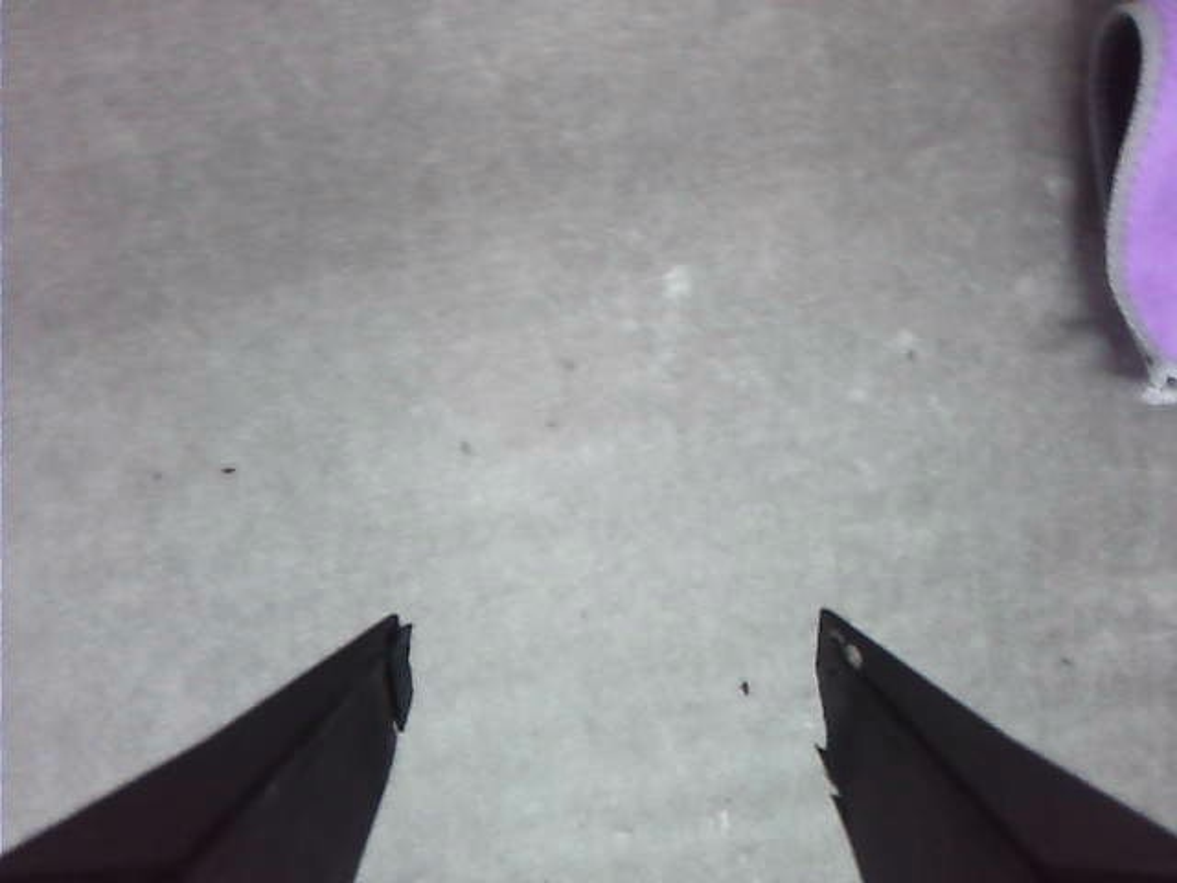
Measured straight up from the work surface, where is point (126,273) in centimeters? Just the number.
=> 0.0
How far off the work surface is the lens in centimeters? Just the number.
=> 27.0
